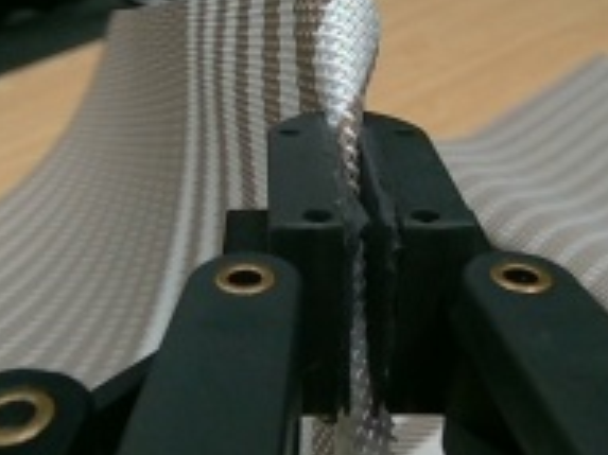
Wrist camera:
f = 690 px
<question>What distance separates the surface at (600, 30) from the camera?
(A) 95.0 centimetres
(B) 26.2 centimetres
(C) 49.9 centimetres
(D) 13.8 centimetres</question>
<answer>(C)</answer>
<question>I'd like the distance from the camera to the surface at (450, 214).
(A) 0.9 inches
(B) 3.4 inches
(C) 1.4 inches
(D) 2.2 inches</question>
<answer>(B)</answer>
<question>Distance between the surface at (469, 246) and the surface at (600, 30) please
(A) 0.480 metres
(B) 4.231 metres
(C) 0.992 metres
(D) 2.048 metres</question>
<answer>(A)</answer>
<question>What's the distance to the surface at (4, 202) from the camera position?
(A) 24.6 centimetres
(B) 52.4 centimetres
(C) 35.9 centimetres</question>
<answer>(C)</answer>
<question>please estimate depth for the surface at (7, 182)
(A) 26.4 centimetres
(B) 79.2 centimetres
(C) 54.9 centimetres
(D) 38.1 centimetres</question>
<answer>(D)</answer>
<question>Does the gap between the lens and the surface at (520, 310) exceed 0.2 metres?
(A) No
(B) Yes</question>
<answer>(A)</answer>
